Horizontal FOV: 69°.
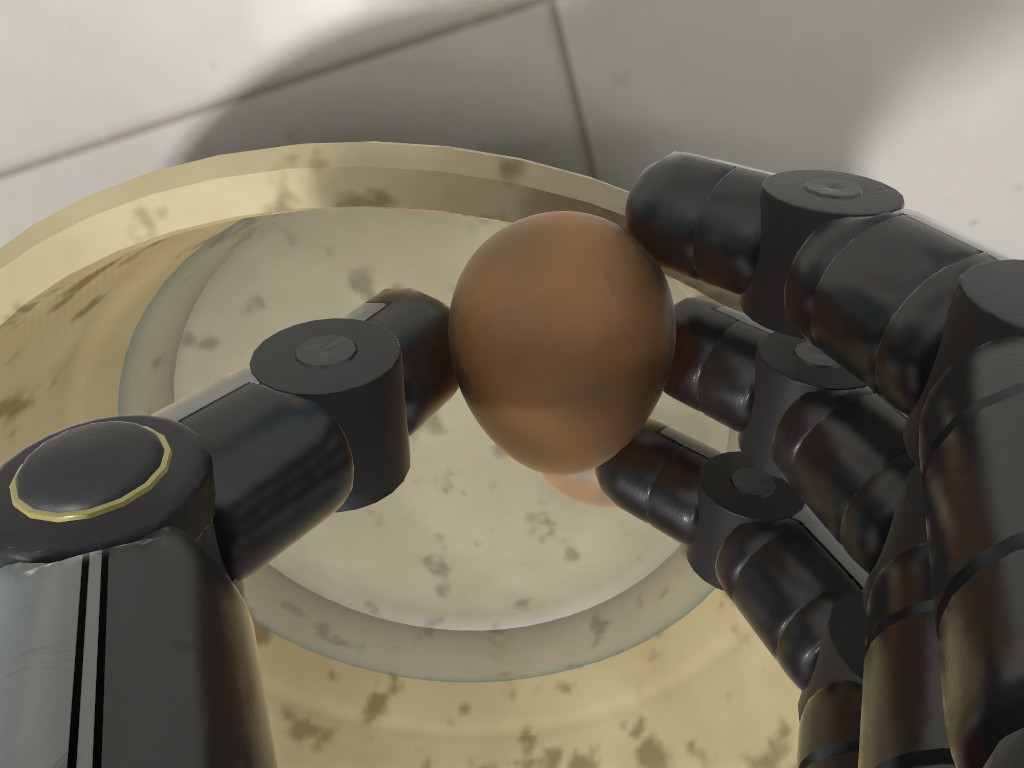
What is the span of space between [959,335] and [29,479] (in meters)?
0.12

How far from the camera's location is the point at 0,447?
0.27 m

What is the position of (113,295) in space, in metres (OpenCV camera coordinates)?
(-0.144, -0.032, 0.271)

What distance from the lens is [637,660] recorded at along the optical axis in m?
0.41

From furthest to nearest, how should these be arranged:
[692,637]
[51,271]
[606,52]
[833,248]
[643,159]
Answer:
[692,637] > [643,159] > [606,52] > [51,271] > [833,248]

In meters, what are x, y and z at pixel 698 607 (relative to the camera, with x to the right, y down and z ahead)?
(0.097, 0.116, 0.389)

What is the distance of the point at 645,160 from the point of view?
1.047ft

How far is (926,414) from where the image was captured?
8.5 centimetres

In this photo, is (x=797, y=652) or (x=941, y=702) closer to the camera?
(x=941, y=702)

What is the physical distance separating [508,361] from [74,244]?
13.0cm

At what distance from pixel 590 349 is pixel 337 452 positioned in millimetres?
45

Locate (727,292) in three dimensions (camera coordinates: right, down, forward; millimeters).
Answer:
(55, -23, 190)

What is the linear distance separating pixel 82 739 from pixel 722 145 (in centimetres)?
30.7

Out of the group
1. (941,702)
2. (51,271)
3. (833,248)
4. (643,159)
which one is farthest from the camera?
(643,159)

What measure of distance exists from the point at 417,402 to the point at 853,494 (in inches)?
2.94

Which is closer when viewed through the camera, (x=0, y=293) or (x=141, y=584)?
(x=141, y=584)

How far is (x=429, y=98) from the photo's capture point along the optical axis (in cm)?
30.8

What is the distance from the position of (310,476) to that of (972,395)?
3.49 inches

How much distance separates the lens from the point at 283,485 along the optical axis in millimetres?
112

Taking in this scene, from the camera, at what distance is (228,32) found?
29.7 centimetres

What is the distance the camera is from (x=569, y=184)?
0.18m

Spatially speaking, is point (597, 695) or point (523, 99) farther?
point (597, 695)

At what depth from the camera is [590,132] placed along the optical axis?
1.029ft
